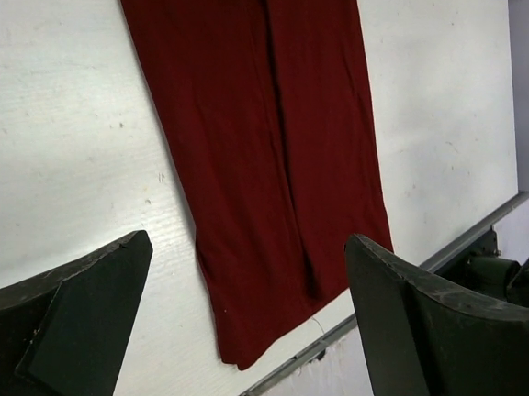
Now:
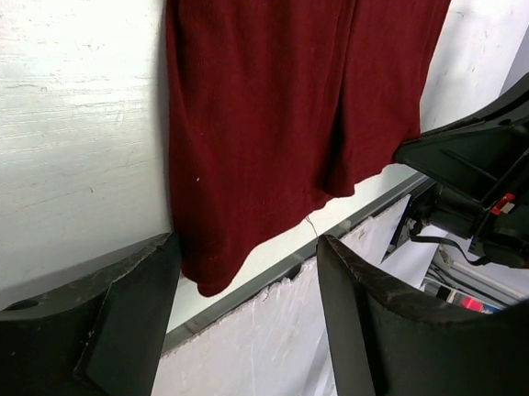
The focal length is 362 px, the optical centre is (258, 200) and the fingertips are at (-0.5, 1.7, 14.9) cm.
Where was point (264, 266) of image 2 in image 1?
[290, 353]
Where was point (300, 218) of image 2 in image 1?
[302, 319]
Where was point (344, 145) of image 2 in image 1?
[313, 269]
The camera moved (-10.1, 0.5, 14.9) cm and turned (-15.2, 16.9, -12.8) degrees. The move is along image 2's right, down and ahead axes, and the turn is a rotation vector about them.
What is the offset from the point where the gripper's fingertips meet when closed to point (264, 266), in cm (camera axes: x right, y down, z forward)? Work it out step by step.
Same point in image 1: (290, 353)
Lens distortion: small
Without the rotation = (290, 353) rotated by (15.2, -16.9, 12.8) degrees = (161, 243)
Disparity in x = 161 - 264 = -103 px
Pixels from centre = 161 - 258 = -97 px
Depth = (focal length * move right - pixels from centre * move ahead) / disparity = (362 * (-10.1) - (-97) * 14.9) / (-103) = (-3656.2 - (-1445.3)) / (-103) = -2210.9 / (-103) = 21.5 cm
Right of the camera = (x - centre x) * depth / focal length = (264 - 258) * 21.5 / 362 = 0.4 cm
Down from the camera = (y - centre y) * depth / focal length = (266 - 200) * 21.5 / 362 = 3.9 cm
Offset = (right, down, depth) - fingertips = (0.4, 3.9, 21.5) - (-0.5, 1.7, 14.9) = (0.9, 2.2, 6.6) cm
Between the fingers? no
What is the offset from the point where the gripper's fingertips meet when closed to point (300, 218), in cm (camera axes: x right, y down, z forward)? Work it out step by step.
Same point in image 1: (302, 319)
Lens distortion: small
Without the rotation = (302, 319) rotated by (15.2, -16.9, 12.8) degrees = (179, 215)
Disparity in x = 179 - 300 = -121 px
Pixels from centre = 179 - 258 = -79 px
Depth = (focal length * move right - pixels from centre * move ahead) / disparity = (362 * (-10.1) - (-79) * 14.9) / (-121) = (-3656.2 - (-1177.1)) / (-121) = -2479.1 / (-121) = 20.5 cm
Right of the camera = (x - centre x) * depth / focal length = (300 - 258) * 20.5 / 362 = 2.4 cm
Down from the camera = (y - centre y) * depth / focal length = (218 - 200) * 20.5 / 362 = 1.0 cm
Offset = (right, down, depth) - fingertips = (2.4, 1.0, 20.5) - (-0.5, 1.7, 14.9) = (2.9, -0.7, 5.6) cm
Between the fingers? no
